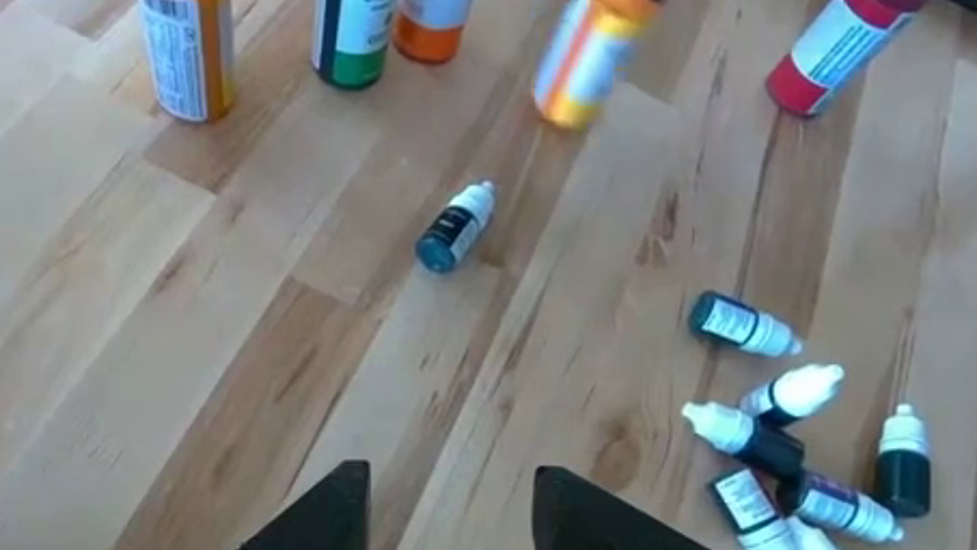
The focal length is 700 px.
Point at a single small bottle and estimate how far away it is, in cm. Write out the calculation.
Pixel: (456, 225)
Endpoints: (425, 268), (493, 184)
Size in pixels = √((493 - 425)² + (268 - 184)²) = 108 px
True size ≈ 4.9 cm
Depth = focal length · true size / size in pixels = 700 · 4.9 / 108 = 31.8 cm
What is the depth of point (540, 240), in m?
0.316
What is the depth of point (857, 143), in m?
0.378
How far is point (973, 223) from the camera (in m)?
0.369
